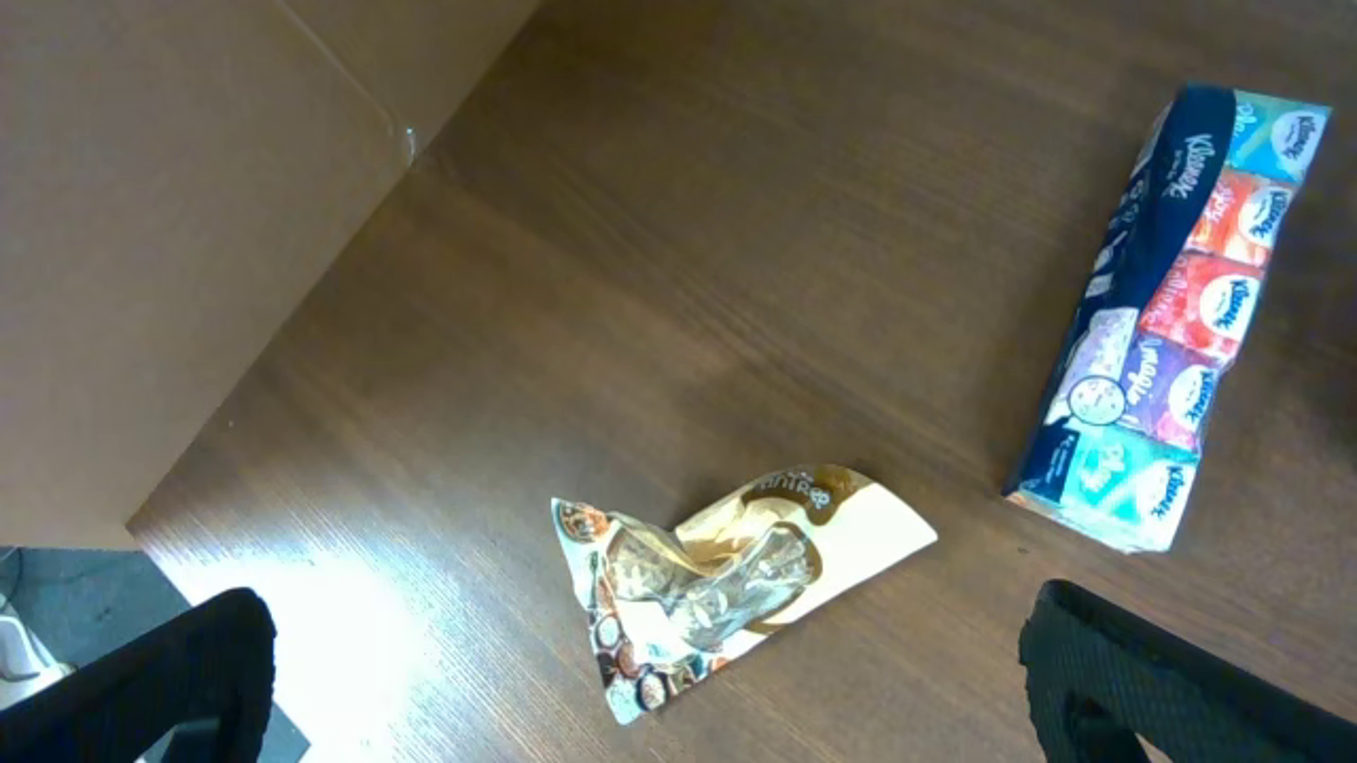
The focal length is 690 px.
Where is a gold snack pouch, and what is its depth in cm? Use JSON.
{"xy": [730, 577], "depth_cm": 39.1}
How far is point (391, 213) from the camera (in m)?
0.58
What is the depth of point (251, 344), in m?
0.55
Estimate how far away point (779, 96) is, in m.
0.53
